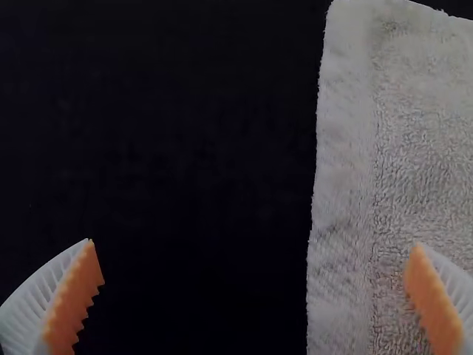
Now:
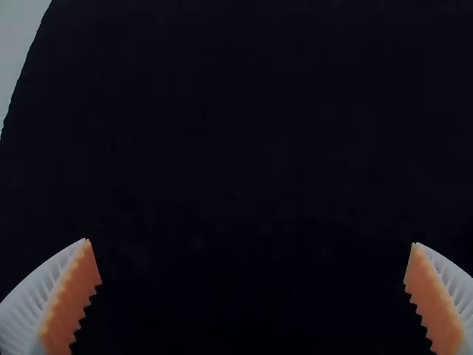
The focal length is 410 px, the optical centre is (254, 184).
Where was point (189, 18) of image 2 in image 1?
out of view
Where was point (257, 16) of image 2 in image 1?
out of view
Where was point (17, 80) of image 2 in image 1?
out of view
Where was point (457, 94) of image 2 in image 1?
out of view
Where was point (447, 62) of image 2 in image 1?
out of view
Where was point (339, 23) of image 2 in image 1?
out of view
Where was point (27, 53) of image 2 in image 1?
out of view
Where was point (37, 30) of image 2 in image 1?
out of view
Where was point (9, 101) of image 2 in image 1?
out of view
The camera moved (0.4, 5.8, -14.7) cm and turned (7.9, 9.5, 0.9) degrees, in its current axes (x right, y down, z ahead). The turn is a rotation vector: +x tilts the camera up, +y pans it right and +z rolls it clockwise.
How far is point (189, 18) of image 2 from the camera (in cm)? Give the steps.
In image 1: out of view, so can't triangulate
Estimated depth: about 32.0 cm
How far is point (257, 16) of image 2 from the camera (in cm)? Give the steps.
In image 1: out of view, so can't triangulate
Estimated depth: about 32.6 cm
